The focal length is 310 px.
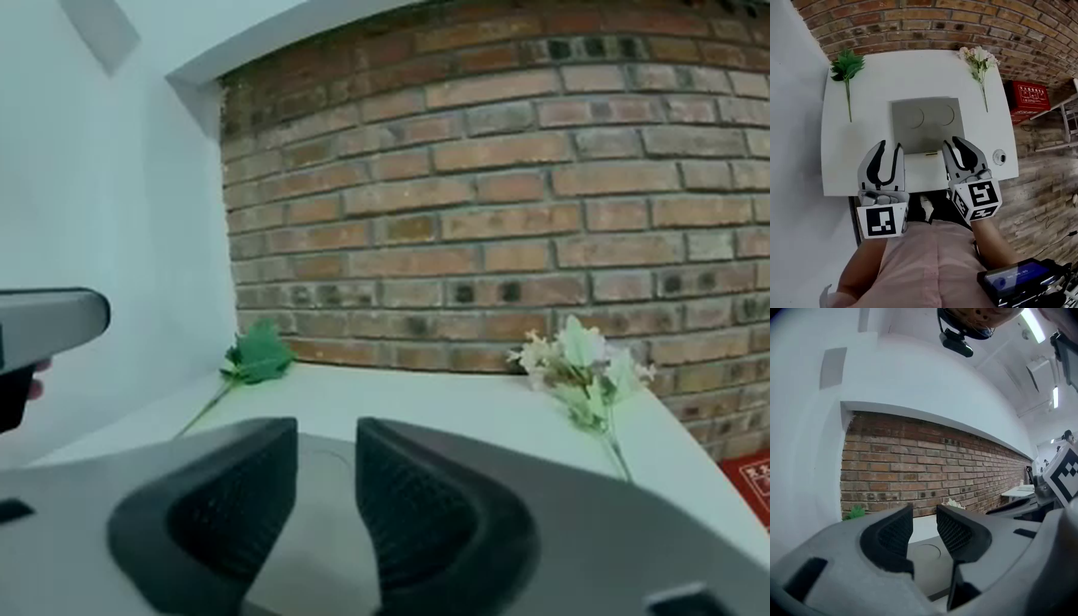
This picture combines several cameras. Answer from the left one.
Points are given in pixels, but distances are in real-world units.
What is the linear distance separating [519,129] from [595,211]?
0.600 ft

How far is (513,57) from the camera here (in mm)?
426

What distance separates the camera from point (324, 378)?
1.900ft

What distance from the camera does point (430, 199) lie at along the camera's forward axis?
520 millimetres

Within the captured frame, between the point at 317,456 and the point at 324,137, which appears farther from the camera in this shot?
the point at 324,137

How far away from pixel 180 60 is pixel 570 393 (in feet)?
2.933

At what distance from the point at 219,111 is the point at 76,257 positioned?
476 millimetres

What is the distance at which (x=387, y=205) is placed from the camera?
1.768ft

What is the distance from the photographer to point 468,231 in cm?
51.6

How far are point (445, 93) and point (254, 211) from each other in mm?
459

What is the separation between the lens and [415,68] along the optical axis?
46.8 centimetres

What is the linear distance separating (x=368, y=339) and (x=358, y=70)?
531 mm

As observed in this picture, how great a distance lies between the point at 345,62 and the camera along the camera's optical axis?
0.489 metres

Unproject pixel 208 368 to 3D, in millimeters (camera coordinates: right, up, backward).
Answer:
(-377, -142, -603)

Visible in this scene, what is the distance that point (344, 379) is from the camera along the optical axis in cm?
57.0

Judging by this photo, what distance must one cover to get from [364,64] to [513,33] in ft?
0.932

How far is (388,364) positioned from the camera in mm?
604

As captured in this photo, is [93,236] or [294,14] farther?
[93,236]

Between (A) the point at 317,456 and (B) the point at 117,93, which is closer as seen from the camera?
(A) the point at 317,456

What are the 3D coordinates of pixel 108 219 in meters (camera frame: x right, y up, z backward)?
(-0.569, 0.173, -0.463)

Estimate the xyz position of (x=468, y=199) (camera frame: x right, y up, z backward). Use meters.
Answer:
(0.147, 0.181, -0.505)
